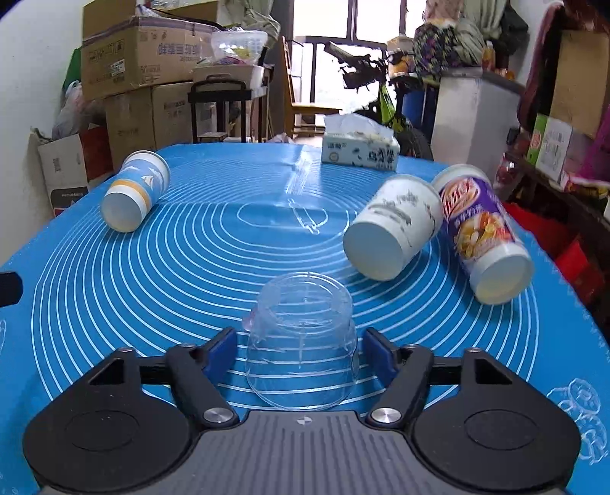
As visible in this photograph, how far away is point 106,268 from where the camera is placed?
200 millimetres

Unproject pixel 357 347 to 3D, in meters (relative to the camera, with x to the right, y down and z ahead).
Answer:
(0.028, 0.045, 0.154)

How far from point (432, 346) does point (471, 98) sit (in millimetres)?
1377

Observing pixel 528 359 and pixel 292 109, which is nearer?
pixel 528 359

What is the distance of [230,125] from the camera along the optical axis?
3.516 ft

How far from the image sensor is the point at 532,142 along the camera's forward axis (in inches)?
28.68

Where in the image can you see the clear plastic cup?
(303, 339)

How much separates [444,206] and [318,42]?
2837 mm

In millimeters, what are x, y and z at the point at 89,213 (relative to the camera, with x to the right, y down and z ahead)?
(-277, -68, 281)

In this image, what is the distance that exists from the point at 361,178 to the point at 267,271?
25.0cm

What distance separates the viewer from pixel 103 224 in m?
0.260

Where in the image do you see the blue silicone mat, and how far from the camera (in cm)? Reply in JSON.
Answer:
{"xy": [214, 274], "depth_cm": 20.3}

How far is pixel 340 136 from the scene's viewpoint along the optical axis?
0.414 m

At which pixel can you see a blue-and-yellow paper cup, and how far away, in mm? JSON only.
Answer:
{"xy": [135, 190], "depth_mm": 230}

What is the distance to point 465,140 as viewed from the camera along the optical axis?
1121 mm

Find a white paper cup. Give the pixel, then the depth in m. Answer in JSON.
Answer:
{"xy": [393, 227], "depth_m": 0.178}

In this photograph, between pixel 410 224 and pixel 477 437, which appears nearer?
pixel 477 437

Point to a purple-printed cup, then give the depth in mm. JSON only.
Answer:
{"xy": [482, 232], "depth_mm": 179}

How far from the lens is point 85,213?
0.924 feet

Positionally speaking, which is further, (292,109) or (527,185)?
(292,109)

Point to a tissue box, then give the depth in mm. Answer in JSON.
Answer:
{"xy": [360, 150], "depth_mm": 421}

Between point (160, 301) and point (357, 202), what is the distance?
0.235 meters

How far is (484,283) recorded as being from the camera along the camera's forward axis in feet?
0.566
